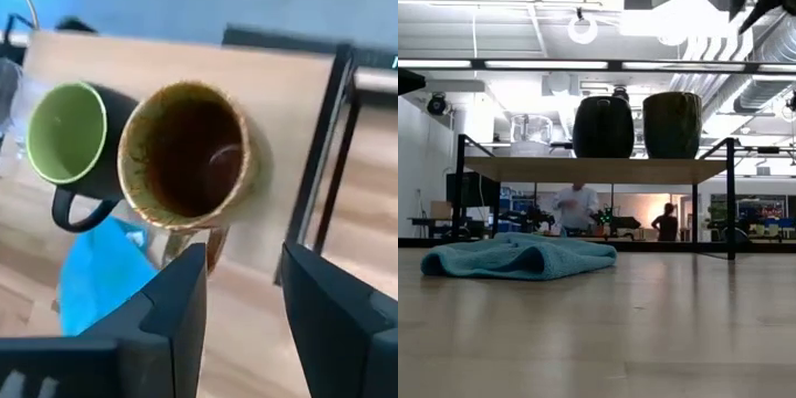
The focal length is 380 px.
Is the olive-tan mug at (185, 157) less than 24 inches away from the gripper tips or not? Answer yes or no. yes
